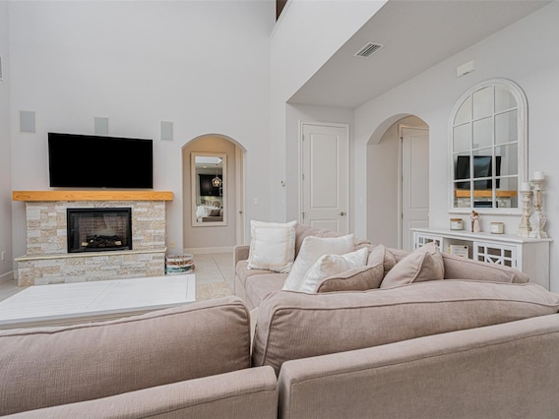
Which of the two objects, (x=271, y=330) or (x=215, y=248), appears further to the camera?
(x=215, y=248)

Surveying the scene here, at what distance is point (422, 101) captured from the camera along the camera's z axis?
3.66m

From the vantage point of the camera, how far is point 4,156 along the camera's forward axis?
394 centimetres

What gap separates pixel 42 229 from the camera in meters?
3.99

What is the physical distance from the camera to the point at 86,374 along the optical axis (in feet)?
1.91

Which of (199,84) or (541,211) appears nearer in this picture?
(541,211)

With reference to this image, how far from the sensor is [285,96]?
15.0ft

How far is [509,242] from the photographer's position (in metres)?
2.37

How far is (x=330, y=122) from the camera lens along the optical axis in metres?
4.86

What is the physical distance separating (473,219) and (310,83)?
252 cm

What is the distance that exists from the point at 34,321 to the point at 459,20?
3.79 metres

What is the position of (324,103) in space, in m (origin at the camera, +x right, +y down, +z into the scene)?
(0.71, -1.69, 4.72)

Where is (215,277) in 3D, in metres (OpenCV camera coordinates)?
(-0.94, 0.99, 4.25)

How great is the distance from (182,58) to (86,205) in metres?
2.78

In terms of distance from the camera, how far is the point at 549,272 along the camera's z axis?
242cm

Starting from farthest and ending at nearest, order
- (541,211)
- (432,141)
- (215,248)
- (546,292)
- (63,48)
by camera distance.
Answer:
1. (215,248)
2. (63,48)
3. (432,141)
4. (541,211)
5. (546,292)

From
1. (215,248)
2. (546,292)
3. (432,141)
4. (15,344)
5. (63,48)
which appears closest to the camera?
(15,344)

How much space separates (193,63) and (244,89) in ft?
3.04

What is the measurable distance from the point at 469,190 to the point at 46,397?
3.57 metres

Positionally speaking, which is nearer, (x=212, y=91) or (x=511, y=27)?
(x=511, y=27)

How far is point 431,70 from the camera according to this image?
350cm

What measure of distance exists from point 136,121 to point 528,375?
16.9ft

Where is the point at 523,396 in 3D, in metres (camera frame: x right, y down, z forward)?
(0.70, 0.54, 0.85)
